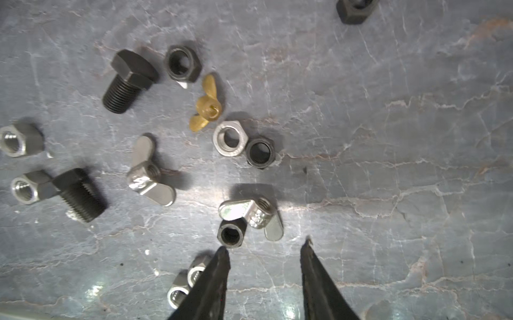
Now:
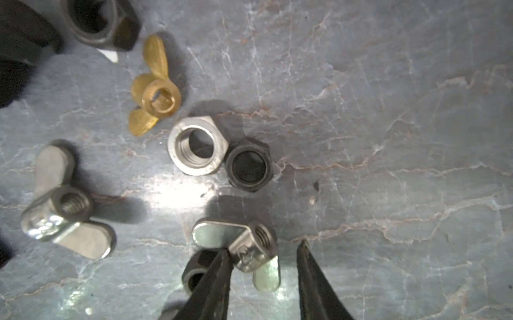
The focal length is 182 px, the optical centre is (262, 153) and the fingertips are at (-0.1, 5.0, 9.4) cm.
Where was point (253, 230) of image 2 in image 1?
[257, 202]
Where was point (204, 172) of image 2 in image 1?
[233, 154]
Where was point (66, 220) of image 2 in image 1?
[150, 180]
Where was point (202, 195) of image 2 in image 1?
[229, 172]
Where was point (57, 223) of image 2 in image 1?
[145, 181]
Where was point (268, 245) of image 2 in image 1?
[268, 208]
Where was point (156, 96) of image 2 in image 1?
[208, 108]
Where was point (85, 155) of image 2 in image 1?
[161, 143]
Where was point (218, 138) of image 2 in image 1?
[242, 133]
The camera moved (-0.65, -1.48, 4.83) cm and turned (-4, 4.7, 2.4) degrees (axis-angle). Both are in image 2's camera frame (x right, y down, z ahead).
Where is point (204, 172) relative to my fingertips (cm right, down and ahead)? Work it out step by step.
In image 1: (233, 154)
Lens distortion: small
Corrected for the turn = (233, 154) rotated by (4, -4.7, -2.4) degrees = (217, 143)
Parallax in y = 143 - 172 = -29 px
Pixels from centre = 143 - 153 = -10 px
Depth = (focal length * move down - pixels from centre * move ahead) / parallax = (182 * (-1.48) - (-10) * 4.83) / (-29) = (-269.36 - (-48.3)) / (-29) = -221.06 / (-29) = 7.6 cm
Right of the camera = (x - centre x) * depth / focal length = (204 - 262) * 7.6 / 182 = -2.4 cm
Down from the camera = (y - centre y) * depth / focal length = (172 - 153) * 7.6 / 182 = 0.8 cm
Offset = (right, down, depth) - fingertips = (-2.4, 0.8, 7.6) - (-0.1, 5.0, 9.4) = (-2.3, -4.2, -1.8) cm
If I closed now, would that point be between the fingertips? no
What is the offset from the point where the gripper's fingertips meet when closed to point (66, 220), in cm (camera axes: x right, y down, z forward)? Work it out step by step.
In image 1: (150, 180)
Lens distortion: small
Corrected for the turn = (150, 180) rotated by (4, -4.7, -2.4) degrees = (130, 173)
Parallax in x = 130 - 66 = 64 px
Pixels from centre = 130 - 262 = -132 px
Depth = (focal length * move right - pixels from centre * move ahead) / parallax = (182 * (-0.65) - (-132) * 4.83) / 64 = (-118.3 - (-637.56)) / 64 = 519.26 / 64 = 8.1 cm
Right of the camera: about -8.8 cm
Down from the camera: about 2.8 cm
Offset = (right, down, depth) - fingertips = (-8.8, 2.8, 8.1) - (-0.1, 5.0, 9.4) = (-8.7, -2.2, -1.3) cm
If I closed now, would that point be between the fingertips? no
